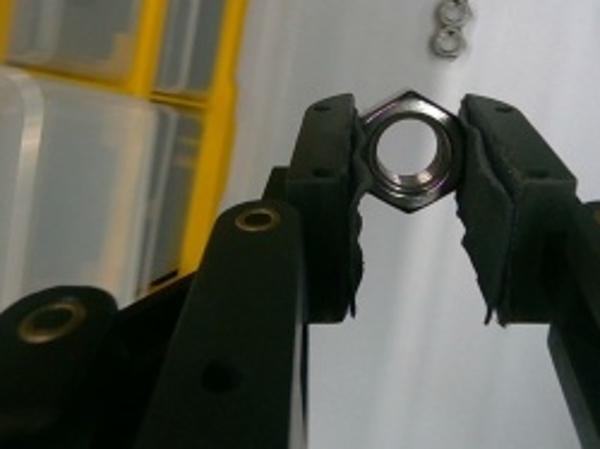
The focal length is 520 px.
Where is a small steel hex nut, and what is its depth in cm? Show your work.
Position in the image: (406, 190)
Opposite edges: (412, 92), (412, 210)
Size in pixels = 210 - 92 = 118 px
Actual size: about 2.5 cm
Depth = focal length * actual size / size in pixels = 520 * 2.5 / 118 = 11.0 cm
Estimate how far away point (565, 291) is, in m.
0.082
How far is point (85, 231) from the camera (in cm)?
24.2
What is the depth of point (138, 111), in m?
0.269
